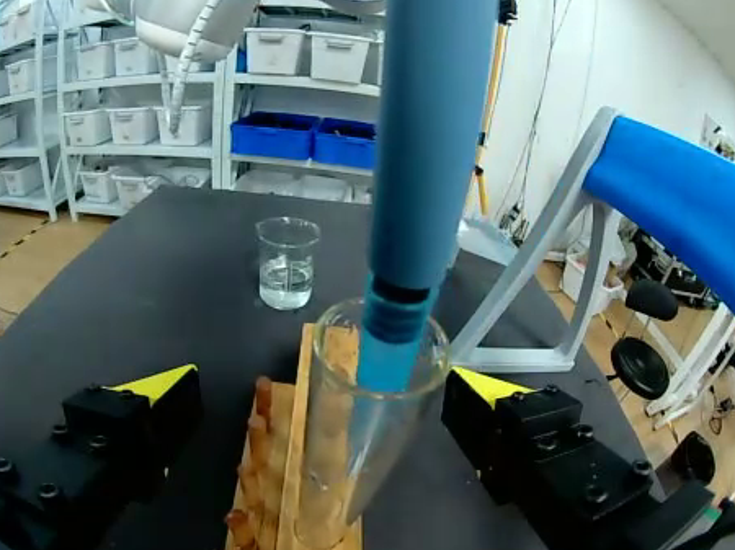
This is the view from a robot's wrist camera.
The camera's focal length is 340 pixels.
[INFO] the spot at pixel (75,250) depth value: 148.1 centimetres
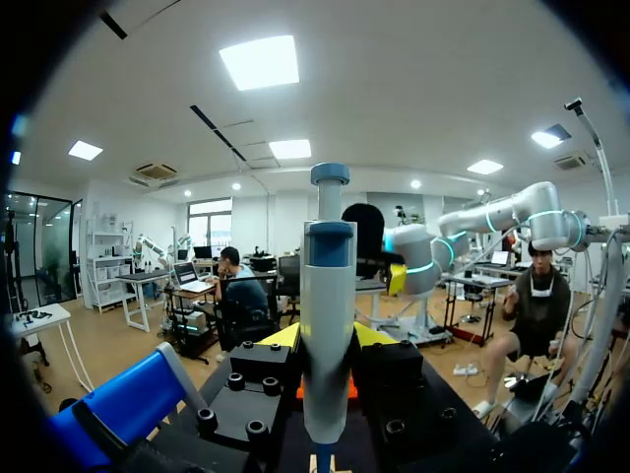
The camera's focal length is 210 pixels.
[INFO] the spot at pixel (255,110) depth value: 187.0 centimetres
